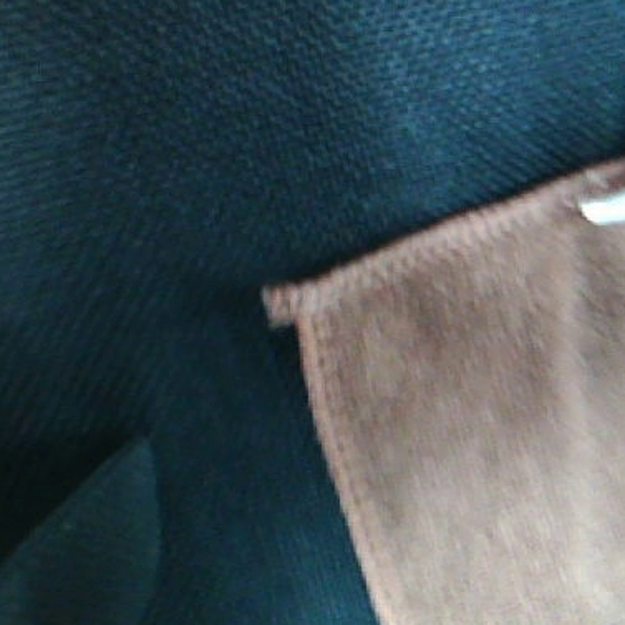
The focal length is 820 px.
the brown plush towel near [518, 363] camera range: 5.2 inches
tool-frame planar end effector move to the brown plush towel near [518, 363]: 0.7 inches right, 0.5 inches up
